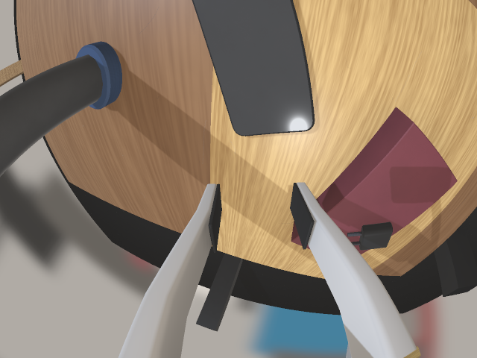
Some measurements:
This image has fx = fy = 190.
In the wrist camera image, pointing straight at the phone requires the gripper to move up.
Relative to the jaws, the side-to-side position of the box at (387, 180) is 10.8 cm right.
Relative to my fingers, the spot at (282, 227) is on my right.
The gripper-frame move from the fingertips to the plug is 11.9 cm right, 4.0 cm down and 1.4 cm back.
